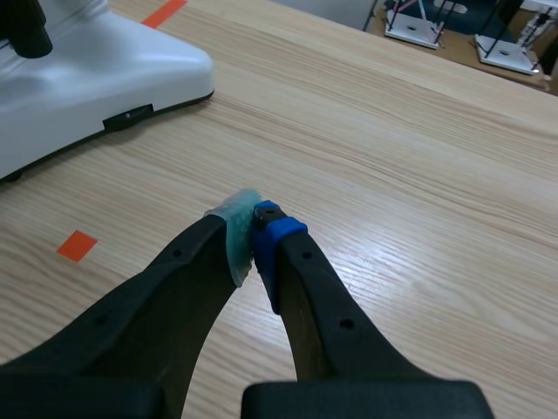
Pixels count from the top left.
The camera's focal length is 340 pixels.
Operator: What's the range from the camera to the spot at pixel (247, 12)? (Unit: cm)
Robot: ~43.2cm
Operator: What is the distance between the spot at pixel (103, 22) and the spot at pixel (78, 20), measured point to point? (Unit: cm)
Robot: ~1.9cm
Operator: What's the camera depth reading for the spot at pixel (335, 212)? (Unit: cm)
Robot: ~28.3cm
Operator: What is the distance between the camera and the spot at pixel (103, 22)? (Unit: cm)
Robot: ~27.9cm
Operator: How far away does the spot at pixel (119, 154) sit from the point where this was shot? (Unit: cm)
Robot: ~28.8cm
